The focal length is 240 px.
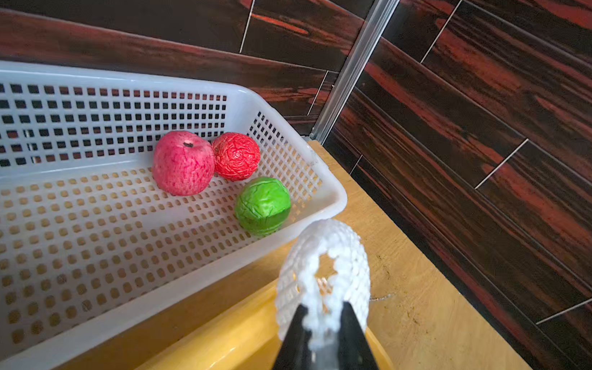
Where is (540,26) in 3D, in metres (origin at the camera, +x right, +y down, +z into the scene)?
(0.367, -0.223, 0.322)

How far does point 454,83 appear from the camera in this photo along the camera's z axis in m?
0.415

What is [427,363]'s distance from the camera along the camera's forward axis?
31.8cm

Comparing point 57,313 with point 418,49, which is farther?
point 418,49

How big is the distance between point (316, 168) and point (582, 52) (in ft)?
1.332

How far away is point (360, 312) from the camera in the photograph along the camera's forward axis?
94 mm

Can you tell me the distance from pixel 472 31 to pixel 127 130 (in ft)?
1.798

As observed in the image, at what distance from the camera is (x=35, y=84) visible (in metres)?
0.249

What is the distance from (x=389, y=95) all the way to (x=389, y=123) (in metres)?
0.056

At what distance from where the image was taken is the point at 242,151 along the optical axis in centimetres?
35.1

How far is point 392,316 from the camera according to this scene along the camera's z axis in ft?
1.139

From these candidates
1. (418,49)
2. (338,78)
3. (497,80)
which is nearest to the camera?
(497,80)

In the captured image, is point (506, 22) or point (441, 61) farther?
point (441, 61)

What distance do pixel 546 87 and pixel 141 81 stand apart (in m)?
0.564

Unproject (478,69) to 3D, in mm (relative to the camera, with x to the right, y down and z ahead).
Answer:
(317, -188, 386)

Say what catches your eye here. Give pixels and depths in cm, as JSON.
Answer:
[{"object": "green apple", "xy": [262, 205], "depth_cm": 29.7}]

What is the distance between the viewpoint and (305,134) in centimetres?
63.4

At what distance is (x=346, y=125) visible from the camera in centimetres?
59.9
